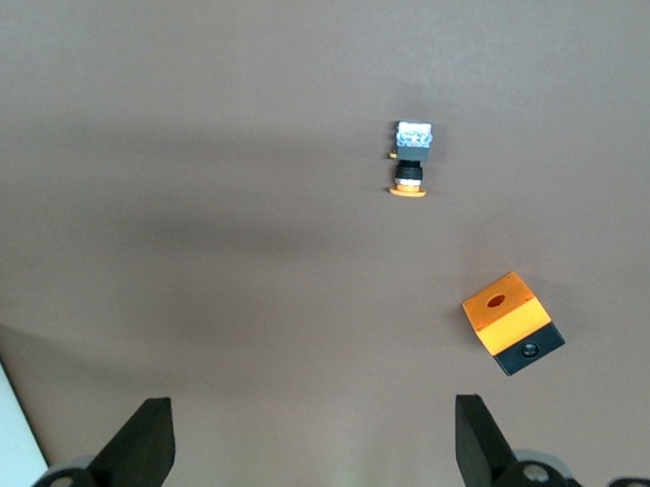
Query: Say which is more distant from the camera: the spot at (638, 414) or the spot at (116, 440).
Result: the spot at (638, 414)
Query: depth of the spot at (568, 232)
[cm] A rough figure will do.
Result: ~53cm
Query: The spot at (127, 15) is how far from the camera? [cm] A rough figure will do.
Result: ~49cm
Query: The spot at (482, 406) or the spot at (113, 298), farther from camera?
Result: the spot at (113, 298)
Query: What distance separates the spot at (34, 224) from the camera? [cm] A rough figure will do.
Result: ~57cm
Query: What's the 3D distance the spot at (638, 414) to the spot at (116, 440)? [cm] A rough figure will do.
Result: ~67cm
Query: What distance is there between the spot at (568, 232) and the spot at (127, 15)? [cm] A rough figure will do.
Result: ~52cm
